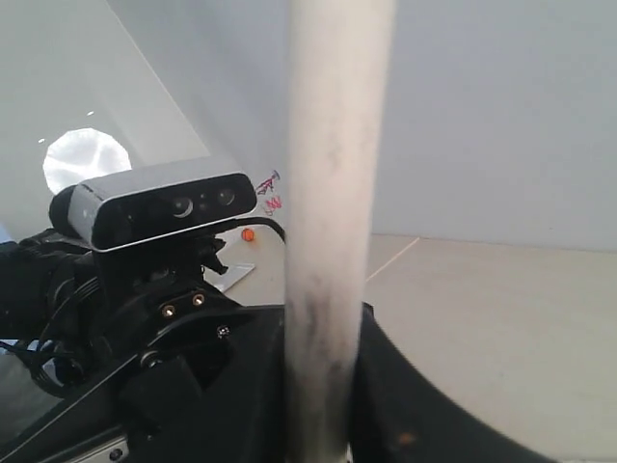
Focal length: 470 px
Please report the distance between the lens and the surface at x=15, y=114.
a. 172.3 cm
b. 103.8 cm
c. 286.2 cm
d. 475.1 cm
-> b. 103.8 cm
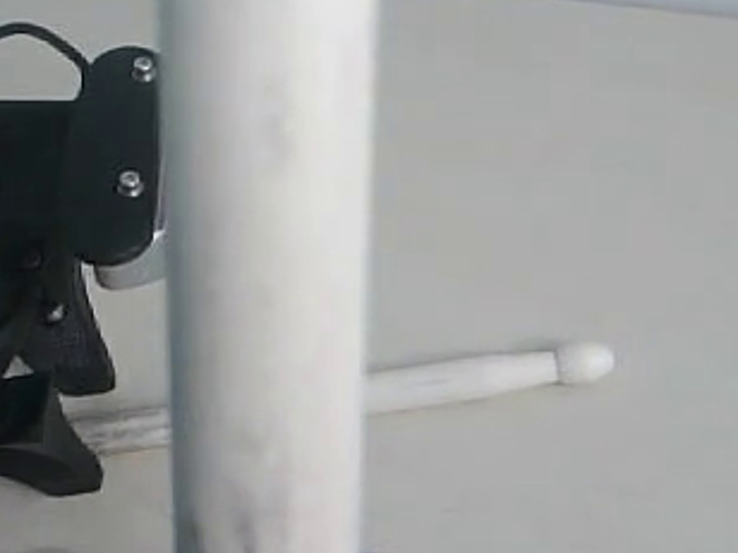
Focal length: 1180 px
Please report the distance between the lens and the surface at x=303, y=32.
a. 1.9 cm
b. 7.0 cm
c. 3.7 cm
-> b. 7.0 cm
